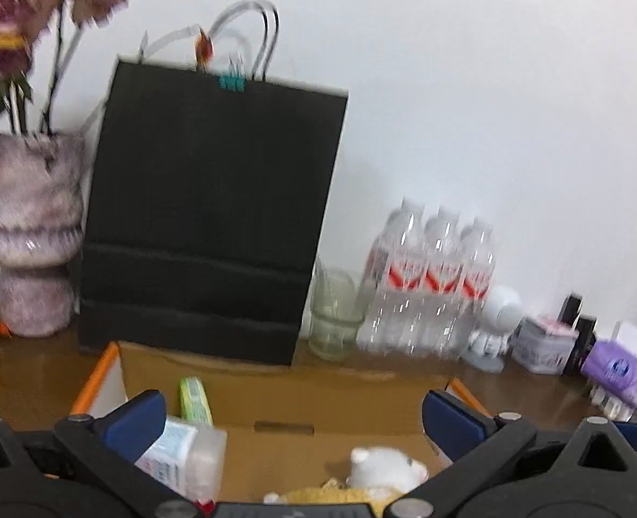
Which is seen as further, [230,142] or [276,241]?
[276,241]

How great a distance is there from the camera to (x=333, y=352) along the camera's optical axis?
1.778 feet

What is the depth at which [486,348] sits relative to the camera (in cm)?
62.0

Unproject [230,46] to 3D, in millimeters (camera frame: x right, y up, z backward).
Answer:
(-109, 278, -464)

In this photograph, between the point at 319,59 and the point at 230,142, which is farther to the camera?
the point at 319,59

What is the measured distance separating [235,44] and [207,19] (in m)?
0.053

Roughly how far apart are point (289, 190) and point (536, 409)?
462 millimetres

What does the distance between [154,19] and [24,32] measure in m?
0.225

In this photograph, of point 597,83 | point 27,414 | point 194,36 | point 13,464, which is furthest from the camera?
point 597,83

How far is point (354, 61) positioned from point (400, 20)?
3.93 inches

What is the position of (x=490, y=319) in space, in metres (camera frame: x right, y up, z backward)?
(0.276, -0.092, -0.599)

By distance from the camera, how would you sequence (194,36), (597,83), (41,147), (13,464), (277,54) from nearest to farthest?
(13,464), (41,147), (194,36), (277,54), (597,83)

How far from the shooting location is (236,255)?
0.423 meters

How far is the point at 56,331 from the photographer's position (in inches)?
16.52

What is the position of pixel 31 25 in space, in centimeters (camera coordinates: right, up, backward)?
(-24.3, 21.3, -24.1)

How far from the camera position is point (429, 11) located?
502 mm

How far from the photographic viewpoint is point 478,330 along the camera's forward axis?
0.627 meters

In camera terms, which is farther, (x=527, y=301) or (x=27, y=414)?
(x=527, y=301)

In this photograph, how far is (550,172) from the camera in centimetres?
62.0

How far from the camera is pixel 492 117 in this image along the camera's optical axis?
0.570 meters

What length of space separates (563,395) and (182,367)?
59.3cm

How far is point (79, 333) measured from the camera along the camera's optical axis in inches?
15.52

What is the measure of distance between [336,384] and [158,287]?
8.41 inches
